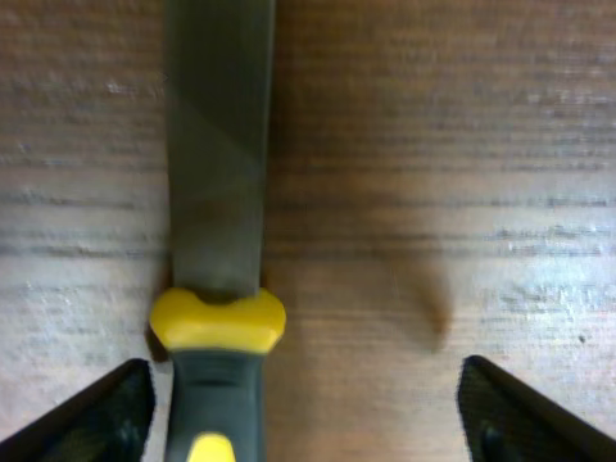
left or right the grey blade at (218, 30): left
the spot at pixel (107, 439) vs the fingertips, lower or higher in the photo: lower
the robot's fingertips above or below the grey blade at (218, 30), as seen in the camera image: below
